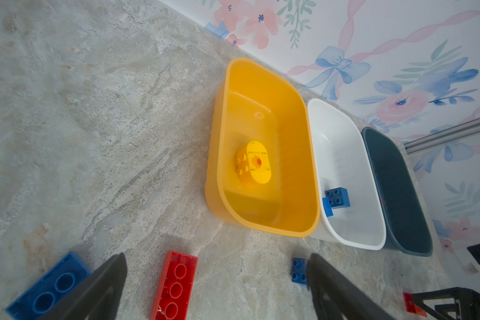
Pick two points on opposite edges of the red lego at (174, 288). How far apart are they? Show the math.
Physical size: about 3.4 cm
Edges: (158, 284), (190, 292)
Size in the image = sqrt((190 - 158)^2 + (292 - 284)^2) = 33 px
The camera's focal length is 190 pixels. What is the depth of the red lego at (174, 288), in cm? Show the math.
Distance from the camera = focal length * physical size / size in the image = 190 * 3.4 / 33 = 19.6 cm
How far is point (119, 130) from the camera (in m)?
0.240
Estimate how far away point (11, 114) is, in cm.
19.6
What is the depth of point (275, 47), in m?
0.442
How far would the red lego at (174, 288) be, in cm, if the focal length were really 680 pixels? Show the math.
Distance from the camera = focal length * physical size / size in the image = 680 * 3.4 / 33 = 70.1 cm
